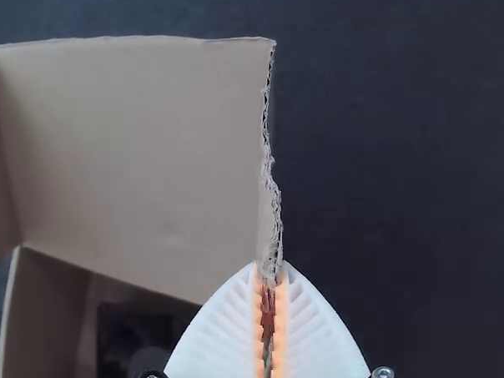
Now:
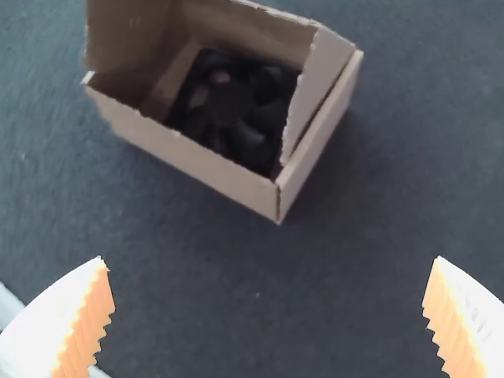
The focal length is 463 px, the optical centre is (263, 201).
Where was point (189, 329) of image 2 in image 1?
out of view
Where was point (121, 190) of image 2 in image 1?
out of view
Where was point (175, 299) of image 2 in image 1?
out of view
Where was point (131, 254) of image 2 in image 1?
out of view
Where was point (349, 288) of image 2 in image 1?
out of view
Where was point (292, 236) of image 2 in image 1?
out of view
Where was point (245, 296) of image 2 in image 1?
out of view
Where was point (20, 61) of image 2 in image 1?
out of view
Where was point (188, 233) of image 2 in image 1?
out of view
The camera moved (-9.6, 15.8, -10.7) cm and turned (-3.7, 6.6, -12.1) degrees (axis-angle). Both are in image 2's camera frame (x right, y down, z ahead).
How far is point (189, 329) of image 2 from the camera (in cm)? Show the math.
Match in image 1: out of view, so can't triangulate
Estimated depth ≈ 36.9 cm
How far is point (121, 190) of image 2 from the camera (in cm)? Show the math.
Match in image 1: out of view, so can't triangulate
Estimated depth ≈ 40.0 cm
